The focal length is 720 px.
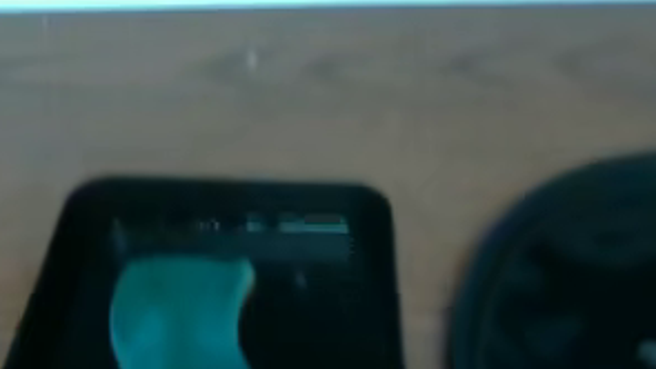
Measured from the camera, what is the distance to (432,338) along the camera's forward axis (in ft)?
1.316

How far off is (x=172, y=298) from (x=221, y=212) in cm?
7.8

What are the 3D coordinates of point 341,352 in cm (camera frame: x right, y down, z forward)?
(0.7, 8.8, 38.9)

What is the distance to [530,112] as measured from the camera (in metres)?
0.542

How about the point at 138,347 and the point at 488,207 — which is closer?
the point at 138,347

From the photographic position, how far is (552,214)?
462mm

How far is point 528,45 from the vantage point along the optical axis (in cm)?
60.5

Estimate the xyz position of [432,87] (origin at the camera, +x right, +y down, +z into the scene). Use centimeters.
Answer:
(8.0, -7.5, 55.7)

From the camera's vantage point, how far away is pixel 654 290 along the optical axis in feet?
1.399

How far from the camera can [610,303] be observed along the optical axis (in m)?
0.419

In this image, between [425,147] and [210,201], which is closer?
[210,201]

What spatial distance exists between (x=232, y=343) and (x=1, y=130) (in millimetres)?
260

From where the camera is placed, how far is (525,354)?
1.288 ft

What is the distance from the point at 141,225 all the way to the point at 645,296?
0.299m

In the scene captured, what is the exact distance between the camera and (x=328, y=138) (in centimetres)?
51.1

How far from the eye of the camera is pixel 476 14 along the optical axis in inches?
25.07

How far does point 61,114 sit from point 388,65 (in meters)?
0.253

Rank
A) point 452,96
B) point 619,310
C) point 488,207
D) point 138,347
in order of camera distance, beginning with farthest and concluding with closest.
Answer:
point 452,96 > point 488,207 > point 619,310 > point 138,347

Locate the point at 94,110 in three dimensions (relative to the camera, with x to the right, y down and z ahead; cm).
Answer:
(-17.2, -5.5, 52.4)

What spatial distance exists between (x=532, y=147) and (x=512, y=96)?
2.28 inches

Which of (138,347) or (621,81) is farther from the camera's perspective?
(621,81)

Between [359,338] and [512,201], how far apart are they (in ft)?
0.492

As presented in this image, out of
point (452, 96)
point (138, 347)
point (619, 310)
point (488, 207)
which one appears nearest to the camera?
point (138, 347)
